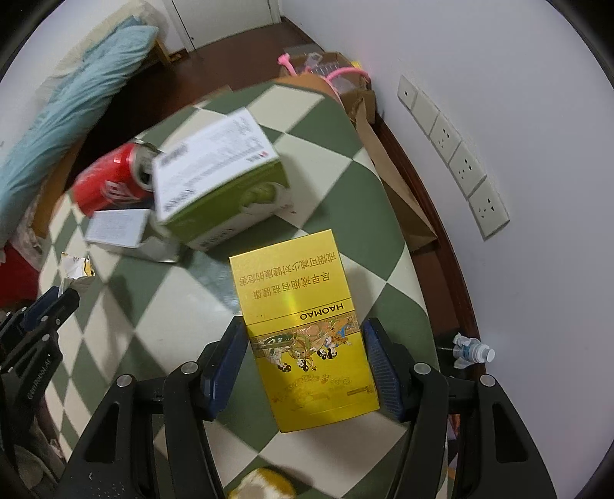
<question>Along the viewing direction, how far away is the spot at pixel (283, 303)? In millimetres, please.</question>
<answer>110 mm</answer>
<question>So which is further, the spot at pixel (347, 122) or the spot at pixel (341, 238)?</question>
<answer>The spot at pixel (347, 122)</answer>
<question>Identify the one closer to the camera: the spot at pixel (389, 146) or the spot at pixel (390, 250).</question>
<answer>The spot at pixel (390, 250)</answer>
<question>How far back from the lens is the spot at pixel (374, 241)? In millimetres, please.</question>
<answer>170 mm</answer>
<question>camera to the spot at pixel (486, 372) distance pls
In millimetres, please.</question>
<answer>406 mm</answer>
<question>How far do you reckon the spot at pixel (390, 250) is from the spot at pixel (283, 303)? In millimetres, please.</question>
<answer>96 mm</answer>
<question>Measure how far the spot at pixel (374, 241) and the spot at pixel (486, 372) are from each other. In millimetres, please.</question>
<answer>543 mm</answer>
